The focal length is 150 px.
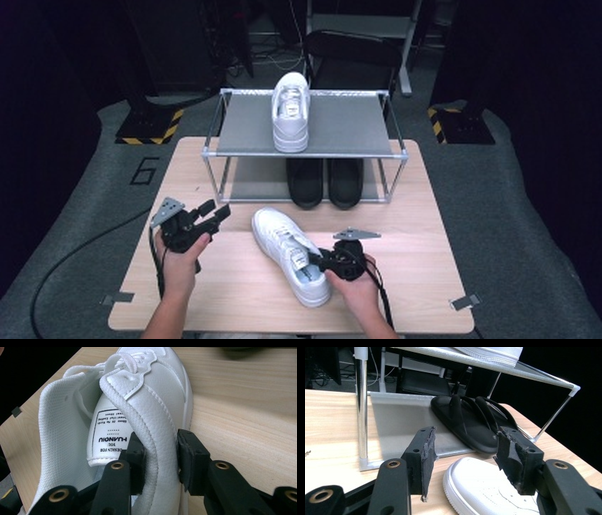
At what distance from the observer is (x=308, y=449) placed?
239 millimetres

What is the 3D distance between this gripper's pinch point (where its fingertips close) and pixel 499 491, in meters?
0.137

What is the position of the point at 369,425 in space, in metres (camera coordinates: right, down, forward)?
(-0.178, -0.012, 0.319)

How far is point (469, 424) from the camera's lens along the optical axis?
1.261ft

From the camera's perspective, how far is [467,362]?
20.3 cm

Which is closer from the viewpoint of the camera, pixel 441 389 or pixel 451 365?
pixel 451 365

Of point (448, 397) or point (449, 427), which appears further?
point (448, 397)

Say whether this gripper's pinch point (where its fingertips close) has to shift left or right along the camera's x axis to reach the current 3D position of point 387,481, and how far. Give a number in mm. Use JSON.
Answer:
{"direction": "left", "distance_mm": 35}

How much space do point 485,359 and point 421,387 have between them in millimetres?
934

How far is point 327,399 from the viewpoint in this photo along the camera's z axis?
0.351 meters

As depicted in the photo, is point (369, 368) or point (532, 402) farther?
point (369, 368)

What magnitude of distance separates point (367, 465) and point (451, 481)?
132mm

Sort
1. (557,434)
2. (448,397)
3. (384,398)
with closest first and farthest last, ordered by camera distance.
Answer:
(384,398) < (448,397) < (557,434)

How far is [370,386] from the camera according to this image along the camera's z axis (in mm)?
1727

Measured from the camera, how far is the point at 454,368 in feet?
3.442

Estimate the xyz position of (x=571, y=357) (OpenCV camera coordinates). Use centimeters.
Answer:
(73.6, -46.1, 94.7)

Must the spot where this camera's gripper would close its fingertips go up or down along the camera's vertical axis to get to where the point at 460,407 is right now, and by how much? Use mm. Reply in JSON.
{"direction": "up", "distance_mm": 69}

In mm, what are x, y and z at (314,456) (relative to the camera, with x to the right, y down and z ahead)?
(-215, 39, 232)

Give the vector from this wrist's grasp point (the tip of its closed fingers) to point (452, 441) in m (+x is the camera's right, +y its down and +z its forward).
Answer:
(-0.012, 0.016, 0.242)

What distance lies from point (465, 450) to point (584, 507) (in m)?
0.289

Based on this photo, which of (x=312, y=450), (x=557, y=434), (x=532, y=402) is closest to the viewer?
(x=312, y=450)

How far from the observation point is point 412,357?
0.946 metres

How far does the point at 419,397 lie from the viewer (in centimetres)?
47.9

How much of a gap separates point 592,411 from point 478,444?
89.5 cm

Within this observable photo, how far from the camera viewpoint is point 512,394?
1.289 m

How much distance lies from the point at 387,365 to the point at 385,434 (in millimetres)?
1788

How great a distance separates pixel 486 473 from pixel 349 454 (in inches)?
8.95
